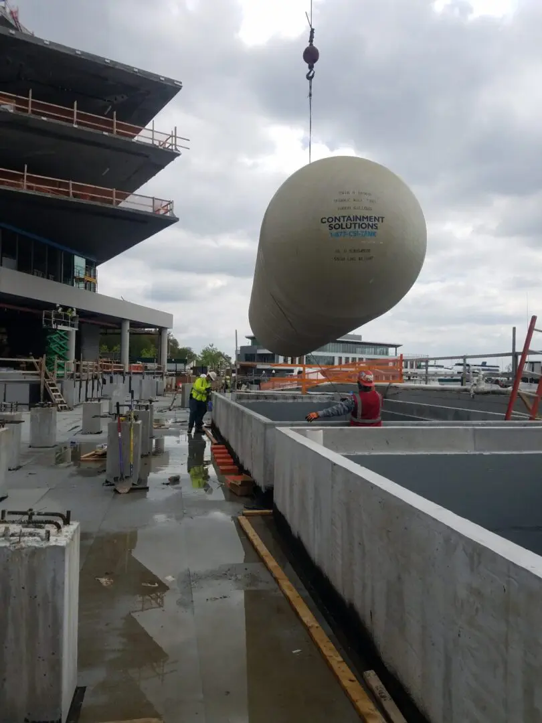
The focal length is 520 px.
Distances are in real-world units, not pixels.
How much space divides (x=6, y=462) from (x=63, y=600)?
513cm

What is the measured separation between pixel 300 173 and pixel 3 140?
2447 centimetres

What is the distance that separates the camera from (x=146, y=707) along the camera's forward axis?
2.85m

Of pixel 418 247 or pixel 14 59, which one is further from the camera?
pixel 14 59

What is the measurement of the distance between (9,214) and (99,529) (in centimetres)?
2516

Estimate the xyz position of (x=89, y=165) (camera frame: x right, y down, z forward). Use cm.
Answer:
(-949, -1030, 2717)

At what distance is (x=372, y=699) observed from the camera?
294 cm

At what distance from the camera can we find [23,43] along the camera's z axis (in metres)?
22.0

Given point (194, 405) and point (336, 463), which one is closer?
point (336, 463)

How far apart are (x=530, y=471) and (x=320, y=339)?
11.3 ft

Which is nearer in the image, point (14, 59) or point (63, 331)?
point (14, 59)

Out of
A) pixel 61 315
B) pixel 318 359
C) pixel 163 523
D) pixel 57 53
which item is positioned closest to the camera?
pixel 163 523

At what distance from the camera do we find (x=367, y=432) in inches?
231

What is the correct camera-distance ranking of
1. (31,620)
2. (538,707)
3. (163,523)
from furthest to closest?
(163,523) → (31,620) → (538,707)

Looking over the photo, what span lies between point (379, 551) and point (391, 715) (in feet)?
2.71

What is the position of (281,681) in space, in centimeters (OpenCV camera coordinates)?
(6, 193, 312)

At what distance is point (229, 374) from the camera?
1078 inches

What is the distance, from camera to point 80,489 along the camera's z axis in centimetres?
765

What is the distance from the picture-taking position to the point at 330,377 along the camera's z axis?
1770 centimetres

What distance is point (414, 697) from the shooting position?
268 cm

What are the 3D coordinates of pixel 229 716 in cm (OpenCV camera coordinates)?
(-23, 191, 279)

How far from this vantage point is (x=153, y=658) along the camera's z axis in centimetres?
332

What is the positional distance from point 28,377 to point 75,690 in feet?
65.0
